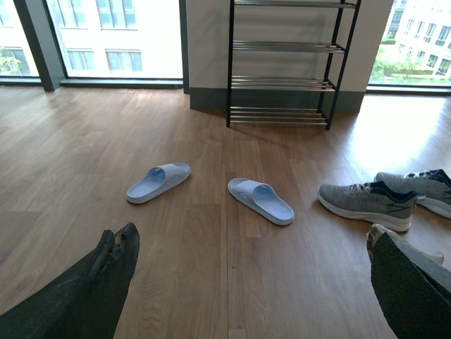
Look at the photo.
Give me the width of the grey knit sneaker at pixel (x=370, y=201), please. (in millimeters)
I'd say 109 mm.
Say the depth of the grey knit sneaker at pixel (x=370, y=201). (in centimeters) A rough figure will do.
81 cm from the camera.
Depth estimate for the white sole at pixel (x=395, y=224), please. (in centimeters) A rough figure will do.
It's about 79 cm away.
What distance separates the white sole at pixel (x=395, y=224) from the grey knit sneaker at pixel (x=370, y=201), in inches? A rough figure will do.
Around 4 in, point to point.
